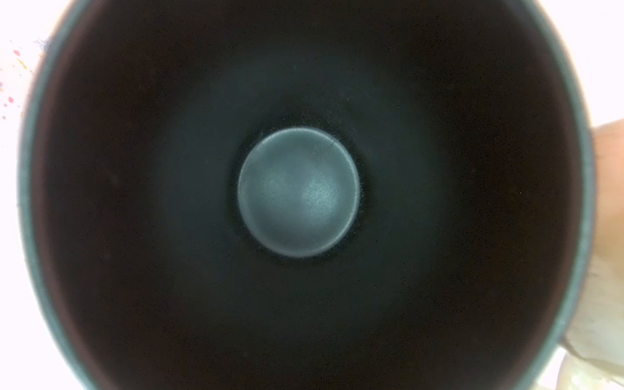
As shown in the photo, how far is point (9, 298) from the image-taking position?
0.567ft

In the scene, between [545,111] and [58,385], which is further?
[58,385]

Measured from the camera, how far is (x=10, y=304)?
6.79 inches

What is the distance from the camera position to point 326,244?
12.6 cm

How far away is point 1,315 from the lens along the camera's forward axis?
0.172 m

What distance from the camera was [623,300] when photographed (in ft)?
0.337

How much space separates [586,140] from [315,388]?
0.064 m

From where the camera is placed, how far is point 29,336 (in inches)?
6.71

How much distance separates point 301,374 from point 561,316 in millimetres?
48

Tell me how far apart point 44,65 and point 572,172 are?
86 mm

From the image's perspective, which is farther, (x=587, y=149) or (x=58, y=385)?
(x=58, y=385)

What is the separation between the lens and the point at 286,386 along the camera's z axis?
0.062 metres

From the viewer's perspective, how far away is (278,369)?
66 mm

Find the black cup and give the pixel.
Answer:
(299,193)

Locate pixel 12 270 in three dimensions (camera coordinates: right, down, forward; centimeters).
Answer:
(-18.7, 4.4, 17.6)

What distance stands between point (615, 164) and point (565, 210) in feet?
0.296

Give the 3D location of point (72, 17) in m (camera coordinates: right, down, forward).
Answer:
(-0.037, -0.026, 0.044)
